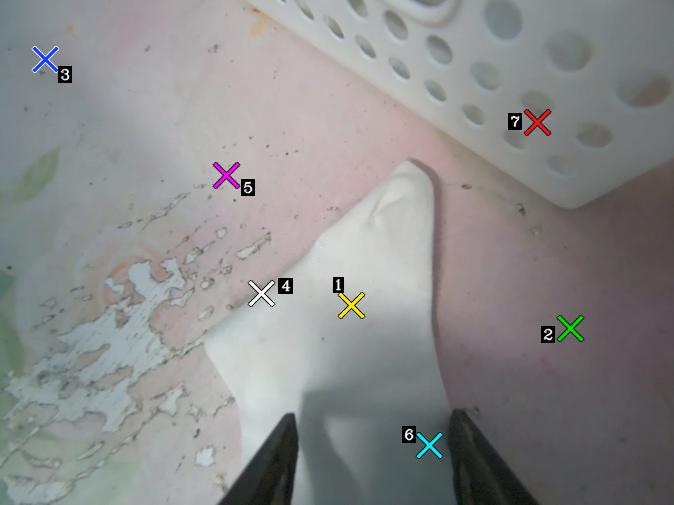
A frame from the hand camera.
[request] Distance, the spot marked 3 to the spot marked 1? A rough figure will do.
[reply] about 21 cm
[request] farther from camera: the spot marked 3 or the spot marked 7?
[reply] the spot marked 3
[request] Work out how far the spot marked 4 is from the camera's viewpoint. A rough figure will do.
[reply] about 12 cm
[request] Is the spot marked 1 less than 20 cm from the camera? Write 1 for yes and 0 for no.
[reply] 1
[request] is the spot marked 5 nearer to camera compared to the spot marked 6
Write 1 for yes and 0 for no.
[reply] 0
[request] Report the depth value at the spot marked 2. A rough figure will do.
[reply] about 9 cm
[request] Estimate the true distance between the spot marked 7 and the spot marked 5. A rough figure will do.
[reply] about 12 cm
